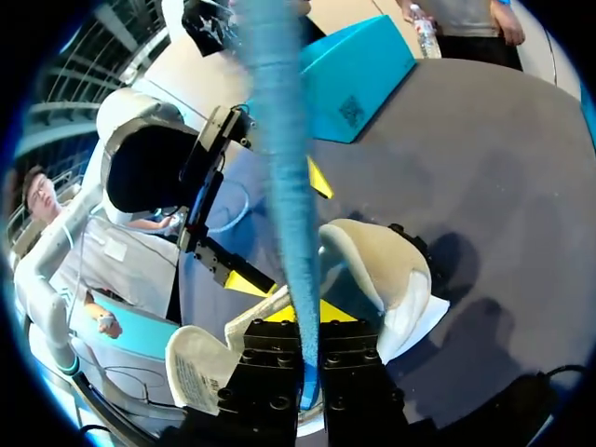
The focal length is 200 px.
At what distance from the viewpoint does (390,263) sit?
3.32 inches

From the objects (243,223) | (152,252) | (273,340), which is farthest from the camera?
(152,252)

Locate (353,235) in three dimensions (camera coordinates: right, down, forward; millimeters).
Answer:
(19, 3, 88)

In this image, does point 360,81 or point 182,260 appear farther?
point 182,260

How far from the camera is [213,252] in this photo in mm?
150

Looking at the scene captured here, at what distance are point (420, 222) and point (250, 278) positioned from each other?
0.168 metres

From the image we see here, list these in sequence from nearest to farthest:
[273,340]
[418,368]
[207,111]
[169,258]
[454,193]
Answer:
[273,340]
[418,368]
[454,193]
[169,258]
[207,111]

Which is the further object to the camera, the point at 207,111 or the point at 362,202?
the point at 207,111

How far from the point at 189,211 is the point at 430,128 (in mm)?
305

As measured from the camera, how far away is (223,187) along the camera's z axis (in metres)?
0.663

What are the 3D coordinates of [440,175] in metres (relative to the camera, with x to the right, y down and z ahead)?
(0.144, -0.060, 0.179)

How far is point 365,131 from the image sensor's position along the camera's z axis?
28.7 cm

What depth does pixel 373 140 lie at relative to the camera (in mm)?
267

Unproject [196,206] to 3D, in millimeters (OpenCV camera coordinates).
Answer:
(-100, -20, 149)

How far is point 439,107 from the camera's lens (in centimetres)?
20.7

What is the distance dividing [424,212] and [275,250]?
222 millimetres

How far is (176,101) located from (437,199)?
1.981 meters

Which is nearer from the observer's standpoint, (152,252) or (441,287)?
(441,287)

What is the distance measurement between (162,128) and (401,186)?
23.8 centimetres

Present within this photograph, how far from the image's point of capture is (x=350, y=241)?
85 mm

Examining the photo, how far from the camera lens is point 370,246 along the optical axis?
86 millimetres

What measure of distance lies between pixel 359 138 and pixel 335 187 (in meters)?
0.099

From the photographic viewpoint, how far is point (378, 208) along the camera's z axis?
0.715 ft
